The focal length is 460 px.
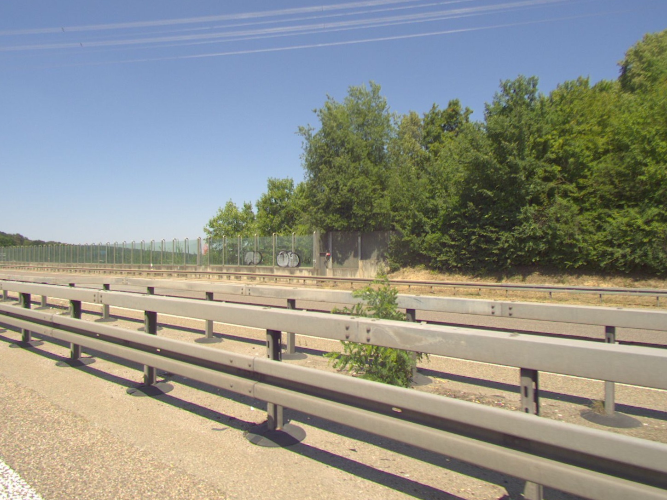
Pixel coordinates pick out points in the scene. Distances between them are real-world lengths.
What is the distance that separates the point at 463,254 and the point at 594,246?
664cm

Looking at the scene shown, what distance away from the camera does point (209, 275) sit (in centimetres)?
3722

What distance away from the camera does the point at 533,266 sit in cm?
2699

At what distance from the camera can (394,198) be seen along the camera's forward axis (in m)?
31.2

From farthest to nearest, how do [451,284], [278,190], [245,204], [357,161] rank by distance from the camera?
[245,204] → [278,190] → [357,161] → [451,284]

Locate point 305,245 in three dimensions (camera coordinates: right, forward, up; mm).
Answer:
(-2155, 35368, 357)

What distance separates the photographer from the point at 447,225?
3015cm

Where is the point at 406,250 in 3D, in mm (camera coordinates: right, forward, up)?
(4985, 31942, -23)

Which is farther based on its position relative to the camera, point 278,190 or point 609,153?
point 278,190

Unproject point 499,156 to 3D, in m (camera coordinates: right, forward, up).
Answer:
(9.18, 26.06, 5.07)

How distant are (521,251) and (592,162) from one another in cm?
597

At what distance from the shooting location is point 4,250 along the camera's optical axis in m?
75.0

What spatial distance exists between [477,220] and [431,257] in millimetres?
3578

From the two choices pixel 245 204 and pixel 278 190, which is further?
pixel 245 204

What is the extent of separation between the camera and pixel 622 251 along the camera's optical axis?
77.6 ft

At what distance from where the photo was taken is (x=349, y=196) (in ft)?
102

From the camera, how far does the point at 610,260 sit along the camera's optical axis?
947 inches

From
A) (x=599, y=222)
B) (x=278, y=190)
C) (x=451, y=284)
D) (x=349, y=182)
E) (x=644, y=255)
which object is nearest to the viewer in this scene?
(x=644, y=255)

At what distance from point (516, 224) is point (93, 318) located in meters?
22.3

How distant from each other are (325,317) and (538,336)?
5314 mm

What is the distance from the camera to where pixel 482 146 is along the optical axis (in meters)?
26.3

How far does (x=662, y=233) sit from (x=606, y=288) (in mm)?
5006

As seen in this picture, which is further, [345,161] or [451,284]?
[345,161]
